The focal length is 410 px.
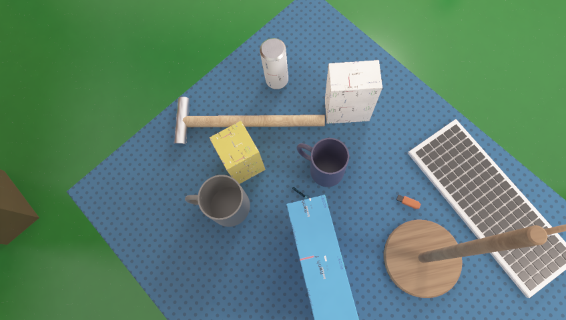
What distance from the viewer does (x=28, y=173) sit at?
180.0 centimetres

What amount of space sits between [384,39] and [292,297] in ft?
4.72

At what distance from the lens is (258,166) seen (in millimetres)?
843

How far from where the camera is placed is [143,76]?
1906 millimetres

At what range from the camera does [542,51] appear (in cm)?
183.1

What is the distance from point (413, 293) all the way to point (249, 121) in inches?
19.12

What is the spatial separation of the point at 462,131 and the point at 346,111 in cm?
25.9

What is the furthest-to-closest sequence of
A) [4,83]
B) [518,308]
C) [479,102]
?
[4,83] → [479,102] → [518,308]

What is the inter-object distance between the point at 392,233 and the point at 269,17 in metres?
1.44

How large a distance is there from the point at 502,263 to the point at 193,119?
0.70 m

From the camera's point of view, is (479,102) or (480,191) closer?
(480,191)

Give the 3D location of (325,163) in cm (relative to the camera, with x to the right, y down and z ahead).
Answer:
(9.2, 0.7, 88.2)

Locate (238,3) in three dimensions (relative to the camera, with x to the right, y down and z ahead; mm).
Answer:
(-217, -770, 1994)

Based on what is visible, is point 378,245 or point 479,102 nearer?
point 378,245

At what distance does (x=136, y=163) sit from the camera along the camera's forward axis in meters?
0.91

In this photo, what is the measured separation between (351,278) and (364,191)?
180 millimetres

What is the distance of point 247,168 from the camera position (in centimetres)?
81.9

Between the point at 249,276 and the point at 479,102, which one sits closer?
the point at 249,276

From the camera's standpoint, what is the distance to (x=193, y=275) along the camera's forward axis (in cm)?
83.4

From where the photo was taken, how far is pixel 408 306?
0.80 meters

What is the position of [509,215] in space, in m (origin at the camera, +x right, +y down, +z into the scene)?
(0.455, 0.112, 0.817)

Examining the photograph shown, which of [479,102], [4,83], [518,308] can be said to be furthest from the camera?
[4,83]

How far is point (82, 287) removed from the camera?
64.77 inches
